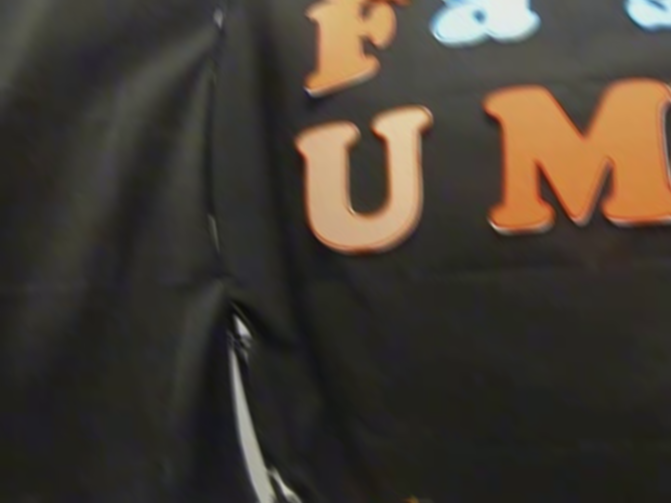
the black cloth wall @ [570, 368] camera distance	0.95 m.
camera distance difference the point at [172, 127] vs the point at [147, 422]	0.20 m.
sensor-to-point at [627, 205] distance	0.91 m.
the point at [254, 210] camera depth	1.36 m.
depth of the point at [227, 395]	1.33 m.
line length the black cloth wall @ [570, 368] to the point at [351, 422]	0.55 m.
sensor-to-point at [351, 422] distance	1.23 m.
